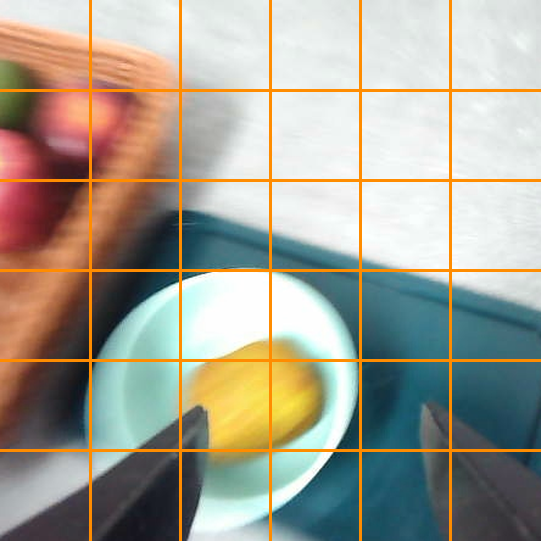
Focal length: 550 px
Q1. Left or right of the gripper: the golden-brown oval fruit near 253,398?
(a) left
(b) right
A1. (a)

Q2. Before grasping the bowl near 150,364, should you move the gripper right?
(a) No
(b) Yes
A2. (a)

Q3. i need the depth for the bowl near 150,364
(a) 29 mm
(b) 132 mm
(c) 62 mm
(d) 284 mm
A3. (d)

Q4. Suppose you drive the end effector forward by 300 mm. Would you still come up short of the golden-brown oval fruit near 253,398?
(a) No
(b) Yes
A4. (a)

